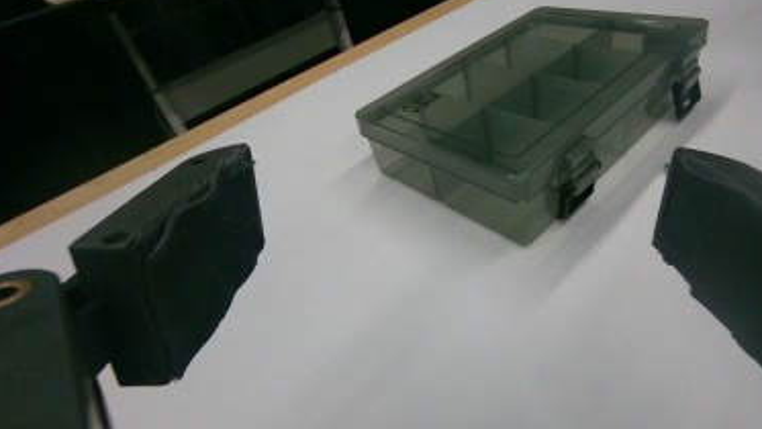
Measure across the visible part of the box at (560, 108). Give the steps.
Physical size ≈ 21.1 cm
Endpoints: (419, 191), (705, 24)
Apparent size = √((705 - 419)² + (191 - 24)²) = 331 px
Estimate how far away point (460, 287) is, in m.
0.214
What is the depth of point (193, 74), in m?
1.547
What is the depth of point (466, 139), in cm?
25.8
